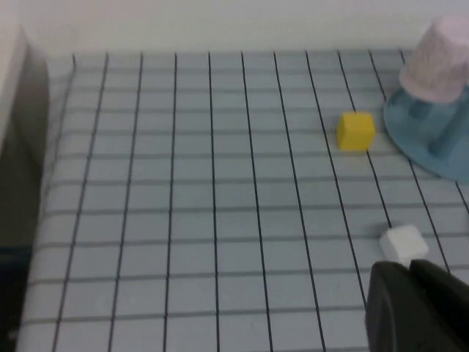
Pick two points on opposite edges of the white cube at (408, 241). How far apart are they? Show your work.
True size ≈ 4.8 cm
Edge pixels: (385, 253), (421, 235)
Size in pixels = sqrt((421 - 385)^2 + (253 - 235)^2) = 40 px
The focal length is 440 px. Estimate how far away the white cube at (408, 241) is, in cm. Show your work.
Depth = focal length * true size / size in pixels = 440 * 4.8 / 40 = 52.8 cm
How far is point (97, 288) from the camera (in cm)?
47.4
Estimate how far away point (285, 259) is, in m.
0.512
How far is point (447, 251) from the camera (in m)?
0.533
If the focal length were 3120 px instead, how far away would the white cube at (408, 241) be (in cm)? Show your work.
Depth = focal length * true size / size in pixels = 3120 * 4.8 / 40 = 374.4 cm
